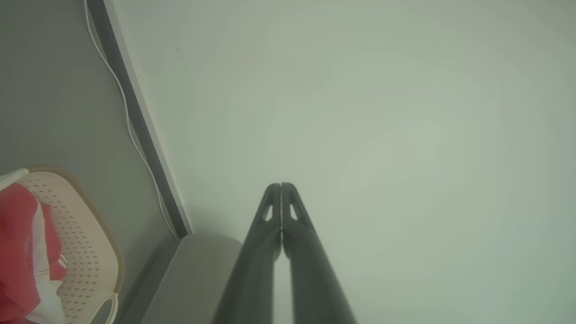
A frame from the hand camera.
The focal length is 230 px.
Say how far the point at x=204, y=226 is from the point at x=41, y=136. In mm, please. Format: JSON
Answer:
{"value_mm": 615}
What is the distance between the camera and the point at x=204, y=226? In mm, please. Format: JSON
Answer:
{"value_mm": 948}
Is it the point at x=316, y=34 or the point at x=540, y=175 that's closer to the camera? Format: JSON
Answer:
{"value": "point at x=316, y=34"}
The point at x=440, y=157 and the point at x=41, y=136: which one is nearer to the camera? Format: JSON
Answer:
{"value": "point at x=41, y=136"}
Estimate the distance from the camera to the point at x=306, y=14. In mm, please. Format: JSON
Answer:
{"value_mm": 592}
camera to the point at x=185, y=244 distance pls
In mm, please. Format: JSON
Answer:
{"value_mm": 766}
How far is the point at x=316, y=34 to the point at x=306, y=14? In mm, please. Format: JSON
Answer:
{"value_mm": 52}
